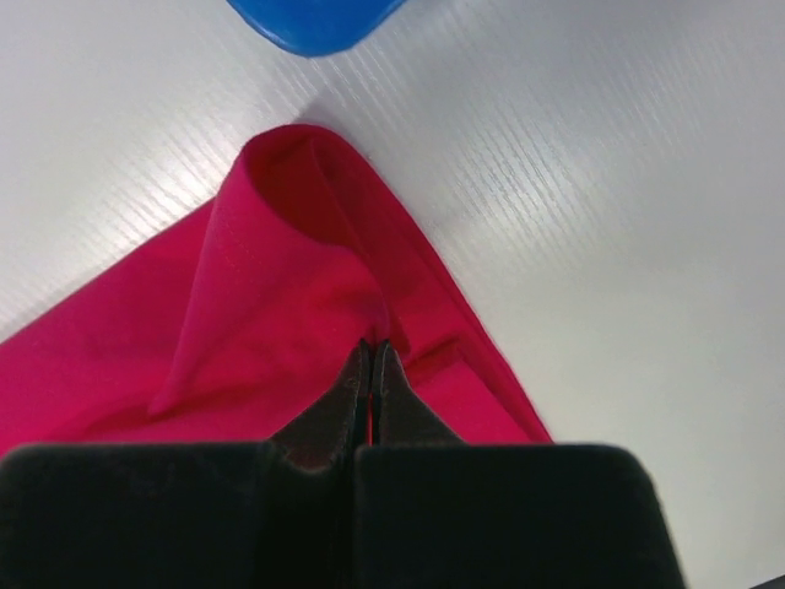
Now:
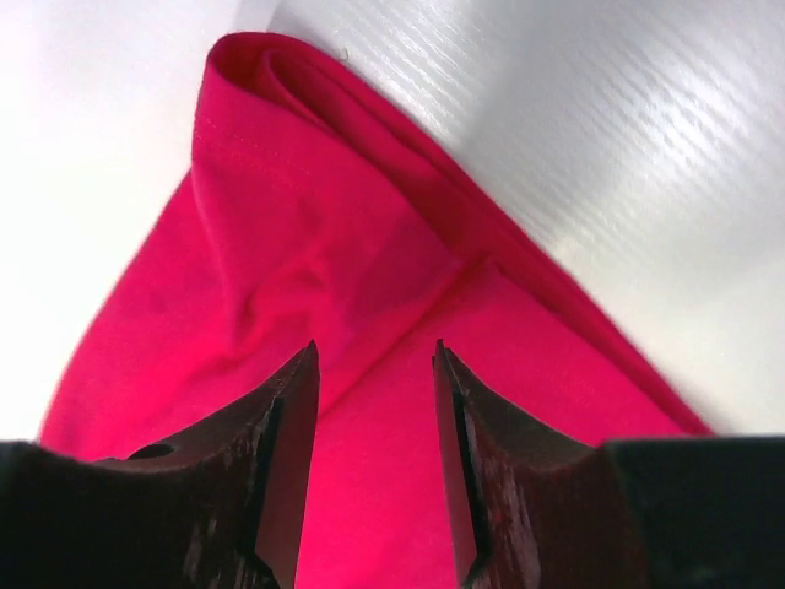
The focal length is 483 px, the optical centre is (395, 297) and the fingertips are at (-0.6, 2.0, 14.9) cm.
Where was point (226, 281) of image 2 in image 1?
[181, 349]
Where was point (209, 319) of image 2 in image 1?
[148, 377]
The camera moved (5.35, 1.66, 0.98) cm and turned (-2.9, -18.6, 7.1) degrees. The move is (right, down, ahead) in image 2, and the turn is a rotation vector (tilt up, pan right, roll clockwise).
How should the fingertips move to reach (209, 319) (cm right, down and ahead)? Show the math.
Same point in image 1: (148, 377)
Lens distortion: small
Without the rotation = (148, 377) rotated by (2.9, 18.6, -7.1) degrees = (332, 363)
Parallax in x = 332 - 209 = 123 px
Pixels from centre = 332 - 395 = -63 px
Depth = (focal length * move right - pixels from centre * move ahead) / parallax = (483 * 5.35 - (-63) * 0.98) / 123 = (2584.05 - (-61.74)) / 123 = 2645.79 / 123 = 21.5 cm
Right of the camera = (x - centre x) * depth / focal length = (209 - 395) * 21.5 / 483 = -8.3 cm
Down from the camera = (y - centre y) * depth / focal length = (319 - 297) * 21.5 / 483 = 1.0 cm
From the fingertips = (right, down, depth) - fingertips = (-8.3, 1.0, 21.5) - (-0.6, 2.0, 14.9) = (-7.7, -1.0, 6.6) cm
Between the fingers? no
